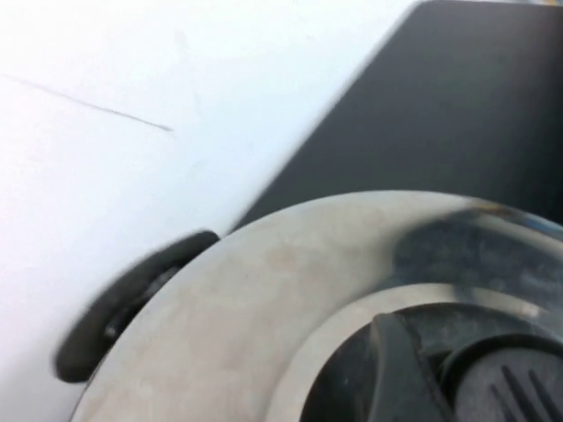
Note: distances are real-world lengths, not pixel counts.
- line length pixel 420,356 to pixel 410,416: 0.8 inches
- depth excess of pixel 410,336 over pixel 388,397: 0.8 inches
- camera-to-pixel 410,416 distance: 2.9 inches
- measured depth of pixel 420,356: 3.6 inches
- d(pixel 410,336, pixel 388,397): 0.9 inches
